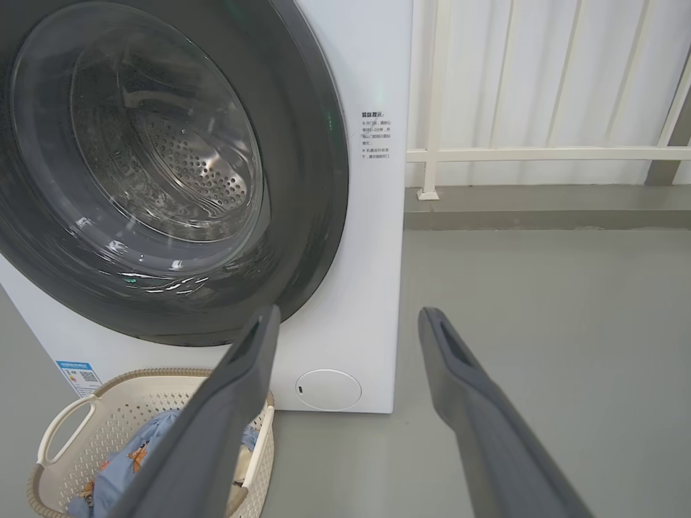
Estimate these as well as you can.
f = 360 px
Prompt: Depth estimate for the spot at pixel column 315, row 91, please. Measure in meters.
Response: 0.293 m

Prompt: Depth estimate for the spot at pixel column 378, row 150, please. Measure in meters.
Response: 0.371 m

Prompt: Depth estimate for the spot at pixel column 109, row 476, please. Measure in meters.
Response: 0.464 m

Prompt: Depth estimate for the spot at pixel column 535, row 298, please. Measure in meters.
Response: 0.891 m

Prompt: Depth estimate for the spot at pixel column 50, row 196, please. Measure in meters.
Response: 0.427 m

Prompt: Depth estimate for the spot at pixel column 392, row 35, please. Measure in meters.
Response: 0.317 m

